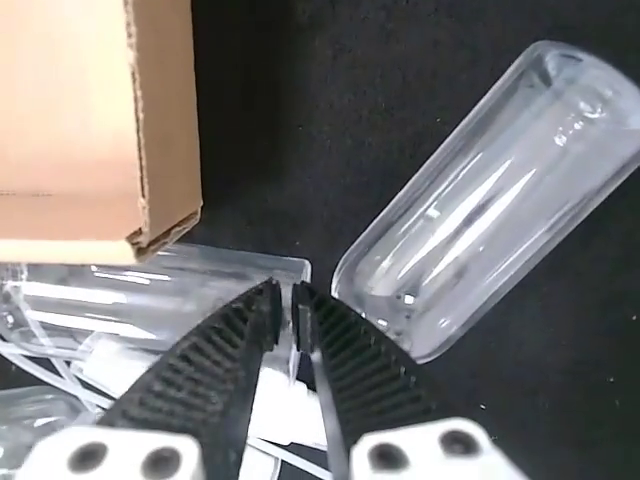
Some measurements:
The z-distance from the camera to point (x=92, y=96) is 15 centimetres.
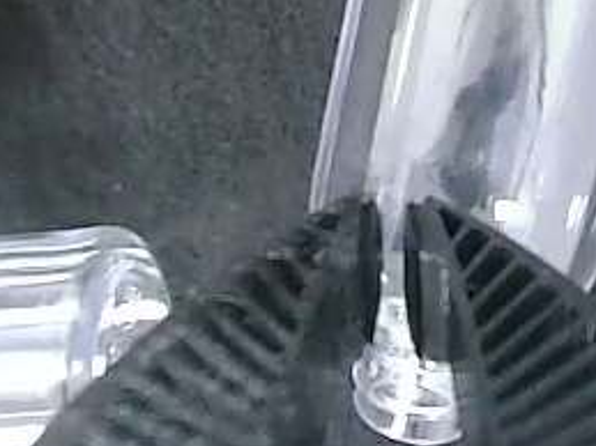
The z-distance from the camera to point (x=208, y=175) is 17 centimetres.
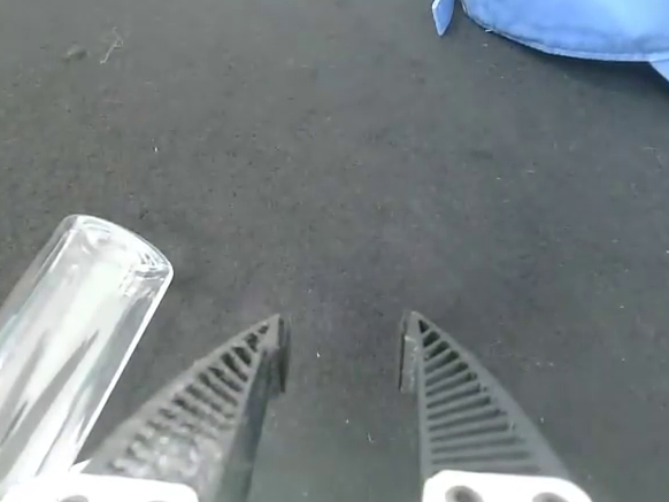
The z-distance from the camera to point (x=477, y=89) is 24 centimetres.
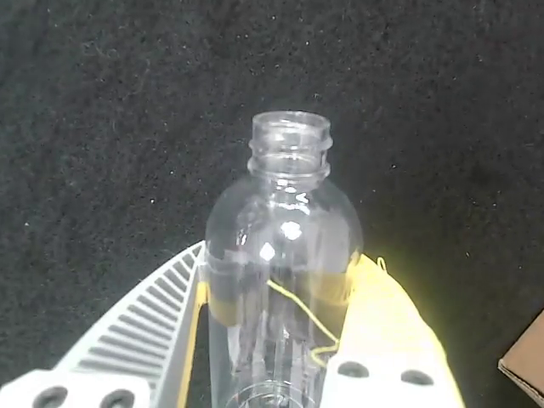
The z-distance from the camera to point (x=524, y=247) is 16 centimetres.
